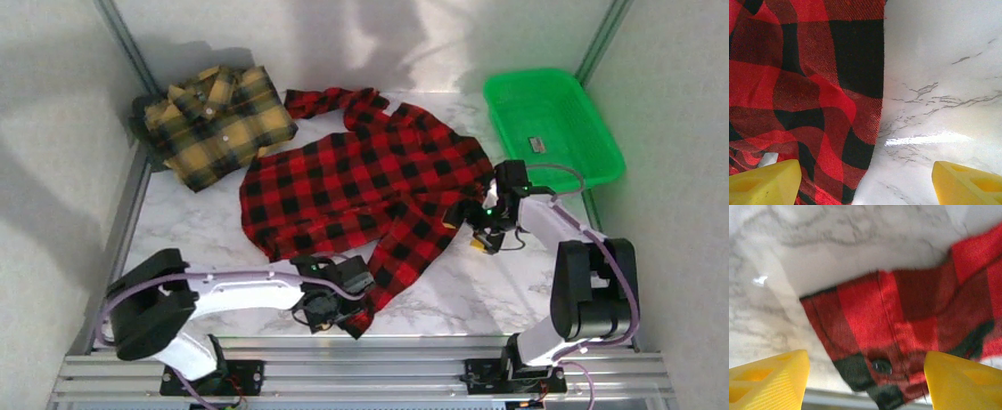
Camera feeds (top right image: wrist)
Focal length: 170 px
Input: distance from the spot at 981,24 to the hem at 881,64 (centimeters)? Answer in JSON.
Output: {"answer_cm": 5.2}
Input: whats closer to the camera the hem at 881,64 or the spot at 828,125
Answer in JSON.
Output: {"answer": "hem at 881,64"}
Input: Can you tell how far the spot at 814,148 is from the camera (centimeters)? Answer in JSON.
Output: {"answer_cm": 17.1}
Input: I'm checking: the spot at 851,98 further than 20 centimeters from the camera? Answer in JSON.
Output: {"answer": false}
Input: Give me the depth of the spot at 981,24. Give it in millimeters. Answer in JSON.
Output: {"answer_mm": 82}
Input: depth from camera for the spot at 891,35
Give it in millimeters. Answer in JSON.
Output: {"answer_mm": 105}
